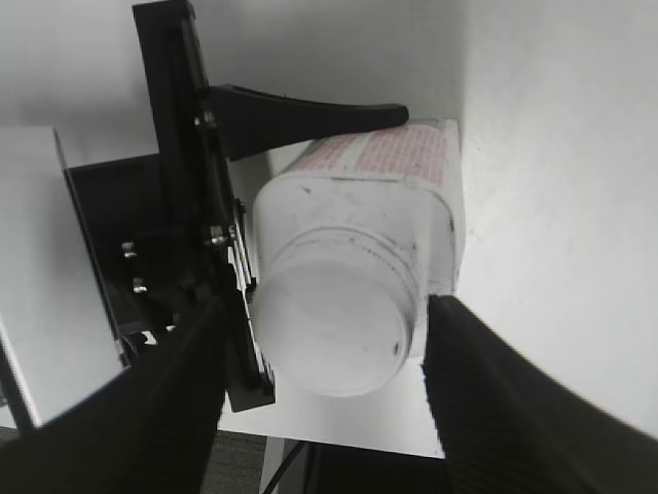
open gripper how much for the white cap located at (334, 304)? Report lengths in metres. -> Roughly 0.035 m
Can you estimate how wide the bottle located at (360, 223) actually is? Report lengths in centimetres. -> Roughly 5.5 cm
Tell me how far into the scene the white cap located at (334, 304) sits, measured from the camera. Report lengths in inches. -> Roughly 4.3 in
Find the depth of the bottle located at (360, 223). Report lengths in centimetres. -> Roughly 12.3 cm
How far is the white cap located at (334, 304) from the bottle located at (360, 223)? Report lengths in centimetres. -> Roughly 2.4 cm
